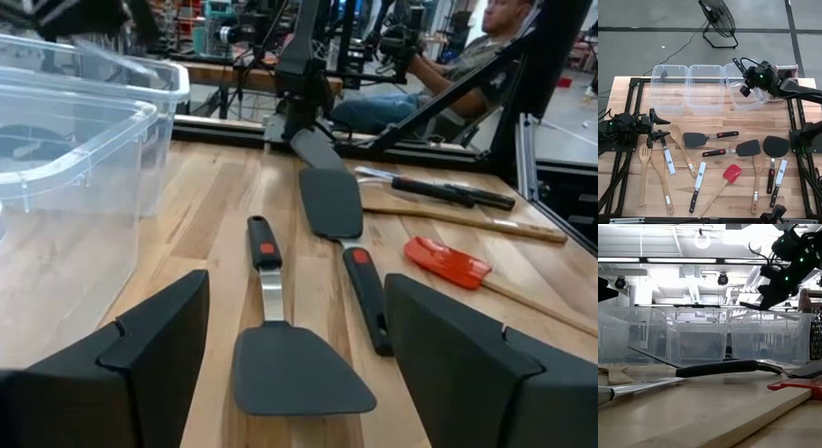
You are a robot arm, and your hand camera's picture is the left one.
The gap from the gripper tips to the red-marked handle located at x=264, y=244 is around 0.283 m.
